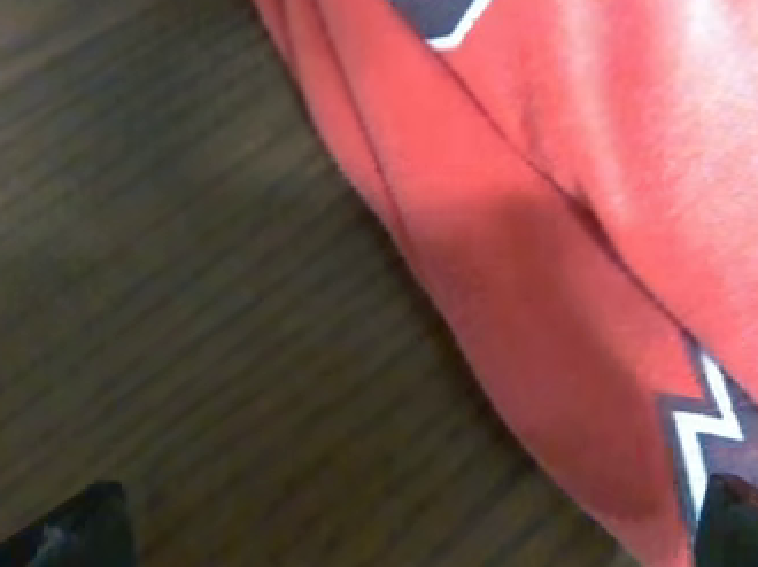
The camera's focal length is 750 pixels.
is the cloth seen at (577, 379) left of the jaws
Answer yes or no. no
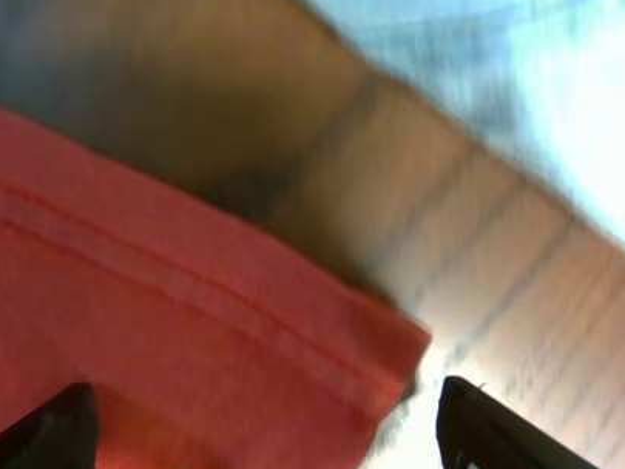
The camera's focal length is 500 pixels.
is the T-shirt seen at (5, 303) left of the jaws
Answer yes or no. yes
